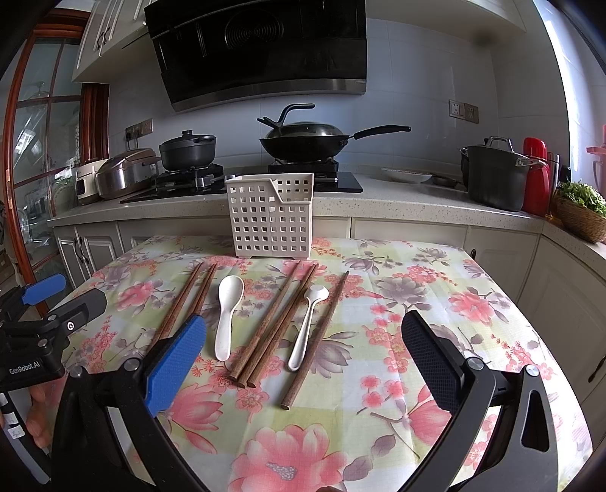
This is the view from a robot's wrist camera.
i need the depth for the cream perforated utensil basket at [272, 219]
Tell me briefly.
Around 39.2 cm.
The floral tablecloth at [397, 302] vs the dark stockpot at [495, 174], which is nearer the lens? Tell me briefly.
The floral tablecloth, it seems.
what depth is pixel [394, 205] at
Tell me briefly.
Looks like 44.3 cm.
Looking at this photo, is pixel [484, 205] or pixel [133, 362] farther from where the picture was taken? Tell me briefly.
My answer is pixel [484, 205].
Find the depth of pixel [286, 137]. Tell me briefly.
Depth: 61.0 cm.
